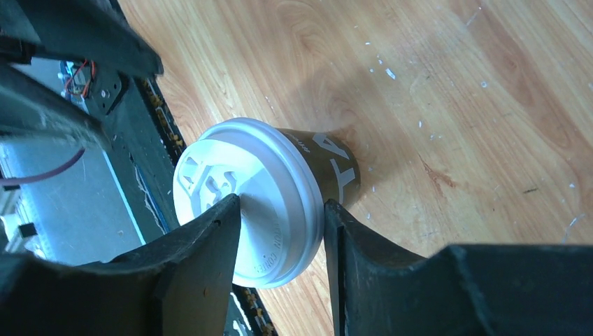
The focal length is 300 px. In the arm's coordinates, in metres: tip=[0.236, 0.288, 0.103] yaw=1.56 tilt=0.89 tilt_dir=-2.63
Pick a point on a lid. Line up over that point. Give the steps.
Lid: pixel (240, 161)
Spot straight below the gripper: (281, 202)
Error right in the picture: about -0.010 m
Error up in the picture: about 0.022 m
Picture right, in the arm's axes = (cos(yaw), sin(yaw)) = (cos(1.56), sin(1.56)) = (0.011, 1.000)
Picture up, in the arm's axes = (-sin(yaw), cos(yaw)) = (-1.000, 0.011)
Move = error right * picture right + error up * picture up = -0.010 * (0.011, 1.000) + 0.022 * (-1.000, 0.011) = (-0.022, -0.010) m
Target = tip + move = (0.236, 0.288) + (-0.022, -0.010) = (0.214, 0.278) m
Distance to move = sqrt((-0.022)^2 + (-0.010)^2) = 0.024 m
Lined up to begin with (within 0.02 m)? 0.024 >= 0.02, so no
